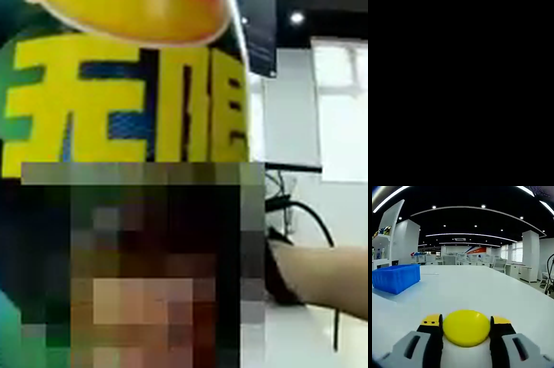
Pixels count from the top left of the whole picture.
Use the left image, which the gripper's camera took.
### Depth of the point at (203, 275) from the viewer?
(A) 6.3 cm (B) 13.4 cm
(A) 6.3 cm

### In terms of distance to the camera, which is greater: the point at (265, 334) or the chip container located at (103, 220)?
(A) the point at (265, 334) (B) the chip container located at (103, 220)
(A) the point at (265, 334)

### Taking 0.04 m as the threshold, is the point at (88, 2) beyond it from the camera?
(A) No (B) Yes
(B) Yes

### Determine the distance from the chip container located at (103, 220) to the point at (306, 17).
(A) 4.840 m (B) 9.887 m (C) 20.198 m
(A) 4.840 m

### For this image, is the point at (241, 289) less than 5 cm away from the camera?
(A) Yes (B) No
(B) No

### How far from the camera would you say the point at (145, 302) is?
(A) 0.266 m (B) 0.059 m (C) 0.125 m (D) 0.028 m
(B) 0.059 m

